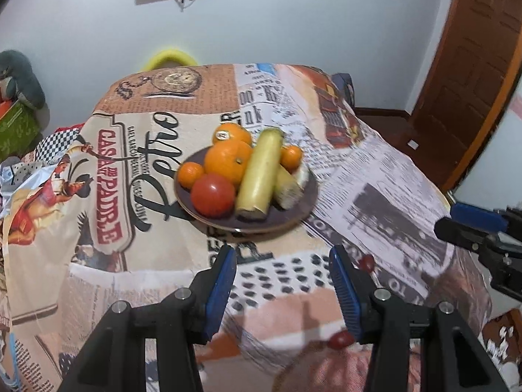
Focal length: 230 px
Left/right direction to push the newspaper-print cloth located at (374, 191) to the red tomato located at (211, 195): left.
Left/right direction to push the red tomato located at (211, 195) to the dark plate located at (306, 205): right.
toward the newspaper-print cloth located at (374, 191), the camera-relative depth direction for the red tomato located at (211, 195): farther
